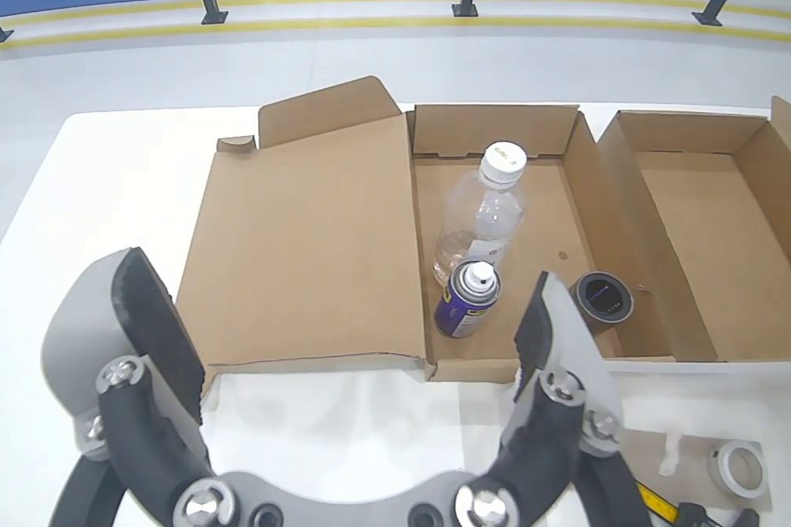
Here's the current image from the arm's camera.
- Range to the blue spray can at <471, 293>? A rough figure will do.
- 31 cm
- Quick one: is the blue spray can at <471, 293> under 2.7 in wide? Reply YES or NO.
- YES
